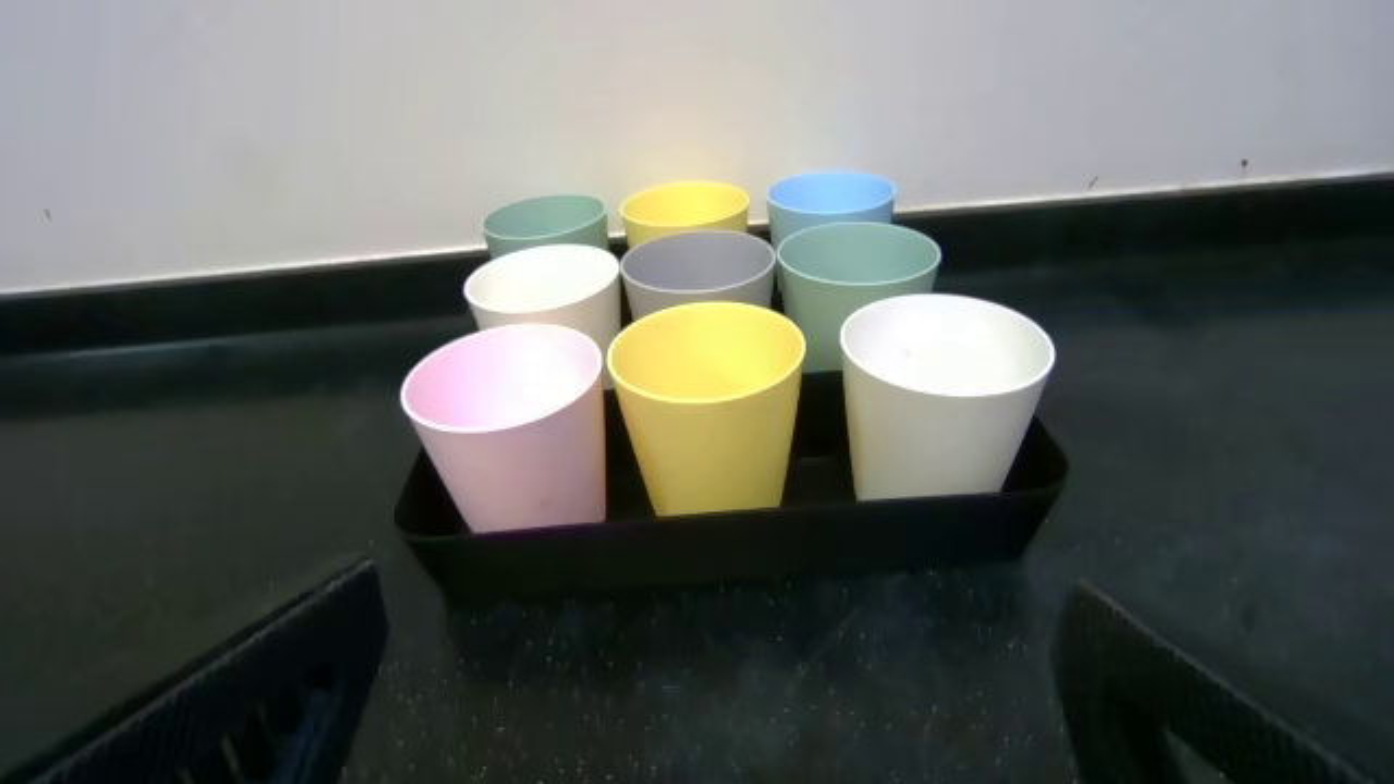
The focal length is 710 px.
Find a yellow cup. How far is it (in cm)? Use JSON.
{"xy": [706, 403], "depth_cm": 23.7}
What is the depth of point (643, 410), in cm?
24.8
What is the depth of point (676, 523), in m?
0.257
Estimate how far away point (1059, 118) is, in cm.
44.4
